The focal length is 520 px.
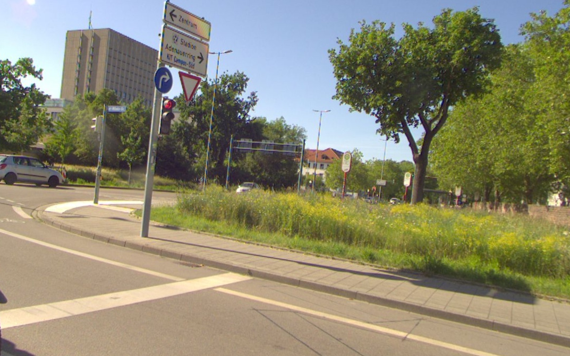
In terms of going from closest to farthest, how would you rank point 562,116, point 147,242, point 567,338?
point 567,338 < point 147,242 < point 562,116

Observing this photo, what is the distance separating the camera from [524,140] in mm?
45575

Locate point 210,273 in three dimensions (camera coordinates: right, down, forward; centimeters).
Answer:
(-135, 165, 929)

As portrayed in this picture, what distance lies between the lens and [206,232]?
1367 centimetres

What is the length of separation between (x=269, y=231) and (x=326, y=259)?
2724 millimetres

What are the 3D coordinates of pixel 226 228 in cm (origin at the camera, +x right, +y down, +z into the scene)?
(-163, 133, 1424)

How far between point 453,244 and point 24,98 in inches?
1953

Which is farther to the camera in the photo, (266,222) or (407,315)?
(266,222)

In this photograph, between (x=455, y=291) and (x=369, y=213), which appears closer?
(x=455, y=291)

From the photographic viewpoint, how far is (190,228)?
13933 millimetres

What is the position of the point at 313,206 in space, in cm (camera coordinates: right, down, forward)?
(78, 81, 1586)

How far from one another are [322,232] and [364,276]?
362cm

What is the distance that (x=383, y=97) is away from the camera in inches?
1016

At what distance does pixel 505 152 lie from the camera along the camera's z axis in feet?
141

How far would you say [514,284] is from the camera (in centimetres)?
1097

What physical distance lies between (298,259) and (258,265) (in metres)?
1.61

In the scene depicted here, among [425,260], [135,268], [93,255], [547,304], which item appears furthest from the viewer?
[425,260]

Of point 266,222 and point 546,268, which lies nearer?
point 546,268

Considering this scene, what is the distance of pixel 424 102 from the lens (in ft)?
84.7

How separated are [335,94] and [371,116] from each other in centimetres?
206

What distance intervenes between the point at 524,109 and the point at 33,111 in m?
43.9

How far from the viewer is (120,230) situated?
41.3 ft

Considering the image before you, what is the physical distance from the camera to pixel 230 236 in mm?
13333
